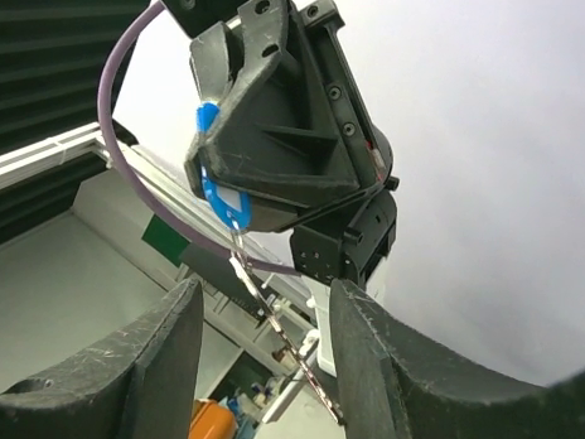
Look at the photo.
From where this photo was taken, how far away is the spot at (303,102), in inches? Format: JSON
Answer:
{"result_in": 8.9}
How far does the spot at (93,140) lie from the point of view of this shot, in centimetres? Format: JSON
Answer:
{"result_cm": 78.7}
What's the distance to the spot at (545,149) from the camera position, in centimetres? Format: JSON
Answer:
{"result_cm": 60.3}
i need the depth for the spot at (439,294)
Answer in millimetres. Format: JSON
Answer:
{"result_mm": 740}
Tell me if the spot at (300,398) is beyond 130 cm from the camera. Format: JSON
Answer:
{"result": true}
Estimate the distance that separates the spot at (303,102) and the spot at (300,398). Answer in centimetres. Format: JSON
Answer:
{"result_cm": 296.9}
